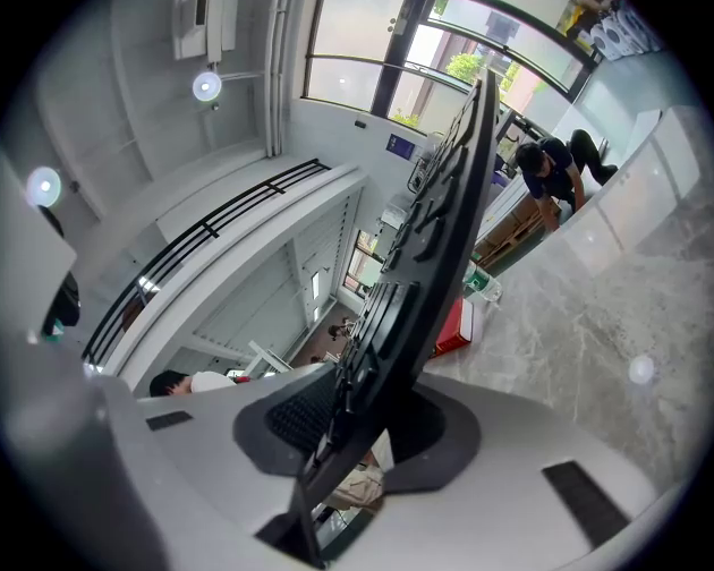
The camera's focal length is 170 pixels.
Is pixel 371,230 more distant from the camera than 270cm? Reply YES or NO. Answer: YES
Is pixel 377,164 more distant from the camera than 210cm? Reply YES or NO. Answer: YES
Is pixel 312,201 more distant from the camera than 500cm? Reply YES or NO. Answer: NO
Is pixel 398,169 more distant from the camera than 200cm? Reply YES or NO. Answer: YES
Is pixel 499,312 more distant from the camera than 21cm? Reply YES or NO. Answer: YES
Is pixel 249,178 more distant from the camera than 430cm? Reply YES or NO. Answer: NO
